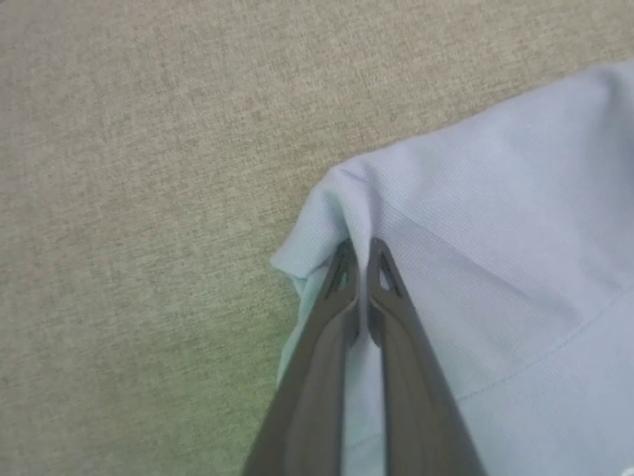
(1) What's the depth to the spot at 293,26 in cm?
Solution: 12.3 cm
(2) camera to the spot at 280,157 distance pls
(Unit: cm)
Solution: 12.0 cm
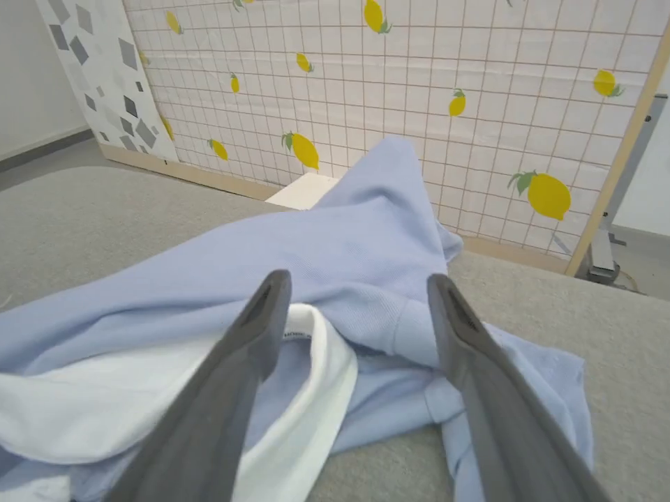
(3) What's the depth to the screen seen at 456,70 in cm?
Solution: 57.8 cm
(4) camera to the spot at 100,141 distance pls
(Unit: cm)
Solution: 135.8 cm
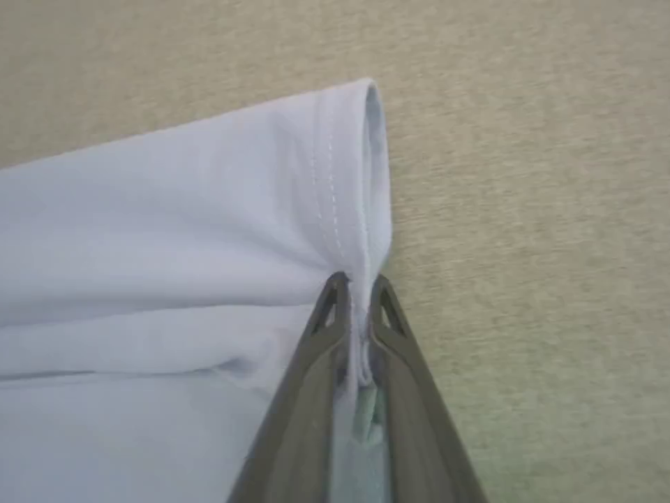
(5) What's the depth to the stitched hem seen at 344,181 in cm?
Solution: 10.3 cm
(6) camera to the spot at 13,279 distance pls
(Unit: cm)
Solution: 13.5 cm
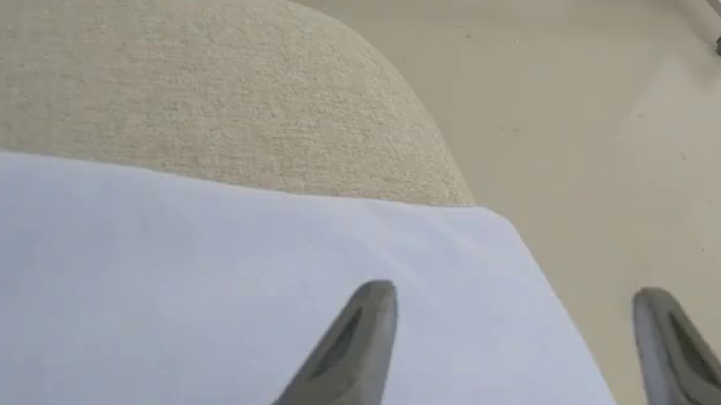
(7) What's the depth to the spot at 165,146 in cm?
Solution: 22.7 cm
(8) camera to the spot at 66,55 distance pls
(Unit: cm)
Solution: 24.8 cm
